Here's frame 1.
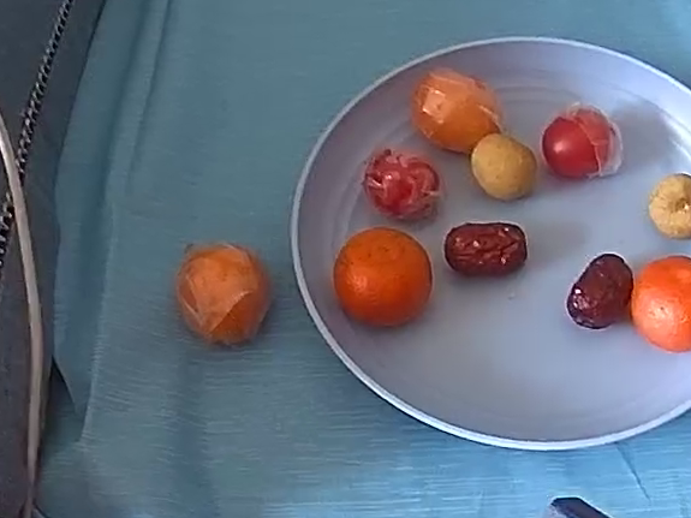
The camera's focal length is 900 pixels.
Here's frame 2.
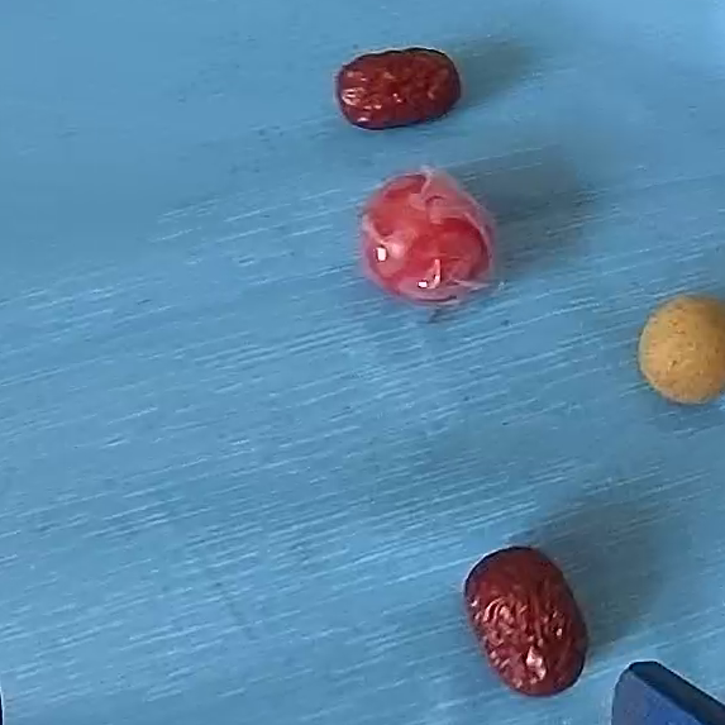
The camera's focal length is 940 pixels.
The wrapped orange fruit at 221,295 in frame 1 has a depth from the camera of 14 inches.
